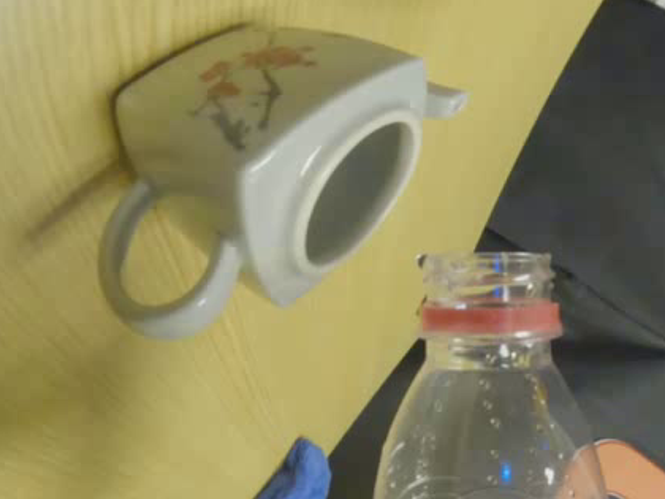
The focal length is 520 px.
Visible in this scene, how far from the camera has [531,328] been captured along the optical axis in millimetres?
98

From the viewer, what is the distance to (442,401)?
0.328 feet

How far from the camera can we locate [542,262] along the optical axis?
4.10 inches

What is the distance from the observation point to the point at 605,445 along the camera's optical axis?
2.042 feet

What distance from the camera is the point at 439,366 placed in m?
0.104

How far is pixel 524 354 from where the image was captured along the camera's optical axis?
9.9 cm

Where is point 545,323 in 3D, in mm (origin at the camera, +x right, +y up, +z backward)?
(43, -16, -99)

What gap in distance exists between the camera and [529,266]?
0.102 metres

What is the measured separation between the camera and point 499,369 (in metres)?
0.099

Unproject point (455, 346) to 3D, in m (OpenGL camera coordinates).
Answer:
(0.025, -0.022, -0.102)

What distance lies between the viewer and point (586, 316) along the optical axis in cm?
73.7

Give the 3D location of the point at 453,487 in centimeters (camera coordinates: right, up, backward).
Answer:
(2.3, -5.2, -9.0)
